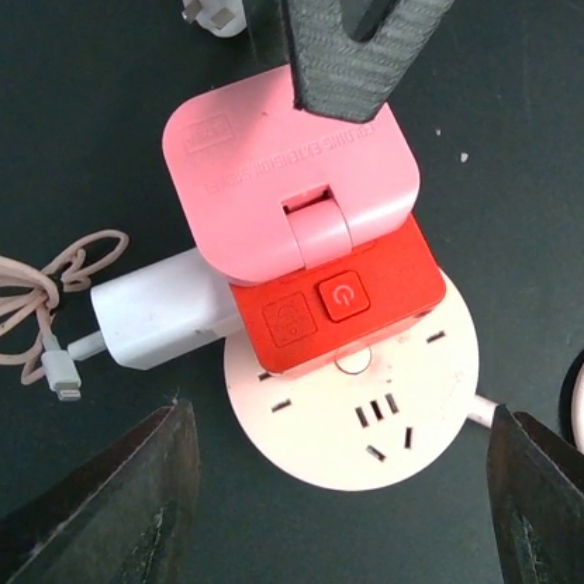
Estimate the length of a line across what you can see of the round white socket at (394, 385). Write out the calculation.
Physical span ≈ 9.3 cm
Opposite edges: (244, 430), (478, 361)
Span in the image = √((478 - 244)² + (430 - 361)²) = 244 px
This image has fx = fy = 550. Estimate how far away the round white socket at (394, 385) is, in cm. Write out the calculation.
Distance from the camera = focal length · physical span / span in the image = 550 · 9.3 / 244 = 21.0 cm
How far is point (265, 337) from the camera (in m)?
0.16
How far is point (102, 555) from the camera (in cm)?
6.1
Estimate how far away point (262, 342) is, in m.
0.15
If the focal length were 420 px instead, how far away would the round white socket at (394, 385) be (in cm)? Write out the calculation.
Distance from the camera = focal length · physical span / span in the image = 420 · 9.3 / 244 = 16.0 cm
